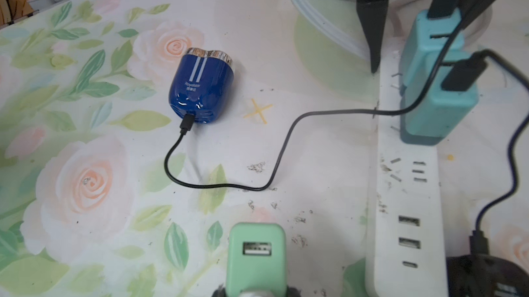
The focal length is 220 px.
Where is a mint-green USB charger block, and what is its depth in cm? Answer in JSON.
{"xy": [257, 270], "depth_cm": 7.8}
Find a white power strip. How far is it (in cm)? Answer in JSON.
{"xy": [405, 259], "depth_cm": 14.3}
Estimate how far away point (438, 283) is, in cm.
13.7
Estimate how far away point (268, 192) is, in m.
0.192
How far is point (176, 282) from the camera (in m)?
0.171
